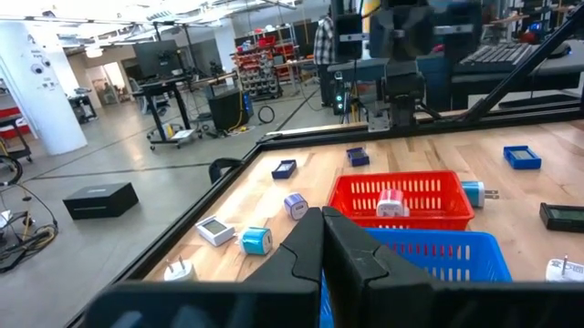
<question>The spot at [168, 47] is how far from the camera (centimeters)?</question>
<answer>Its depth is about 353.9cm.</answer>
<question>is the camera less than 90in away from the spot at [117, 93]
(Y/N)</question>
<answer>N</answer>
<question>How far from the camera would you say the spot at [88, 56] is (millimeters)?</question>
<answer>It's about 5027mm away.</answer>
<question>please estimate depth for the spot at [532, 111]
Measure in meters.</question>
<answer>The camera is 0.636m from the spot at [532, 111].</answer>
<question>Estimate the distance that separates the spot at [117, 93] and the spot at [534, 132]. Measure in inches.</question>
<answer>Straight line: 234.3in.</answer>
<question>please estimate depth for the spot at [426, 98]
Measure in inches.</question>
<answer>Its depth is about 37.0in.</answer>
